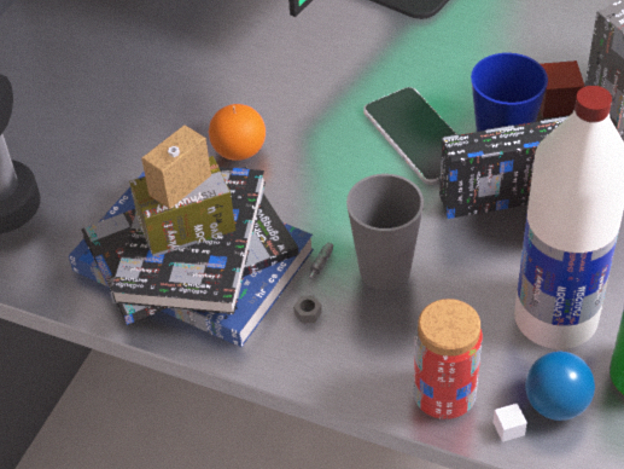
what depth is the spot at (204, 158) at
~1.27 meters

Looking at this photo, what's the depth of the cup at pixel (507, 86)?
~1.45 meters

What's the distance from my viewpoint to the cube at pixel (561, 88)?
~1.46 meters

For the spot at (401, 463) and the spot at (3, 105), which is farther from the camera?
the spot at (401, 463)

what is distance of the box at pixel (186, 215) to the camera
~1.28 meters

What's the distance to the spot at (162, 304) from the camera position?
~1.28 meters

